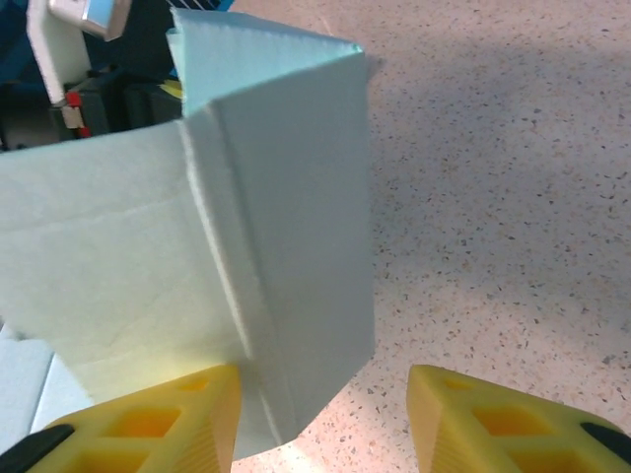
Along the viewing direction, how far away is the paper box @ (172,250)? Use meters. about 0.074 m
need to line up on the paper box, how much each way
Use meters. 0.029 m left, then 0.038 m up
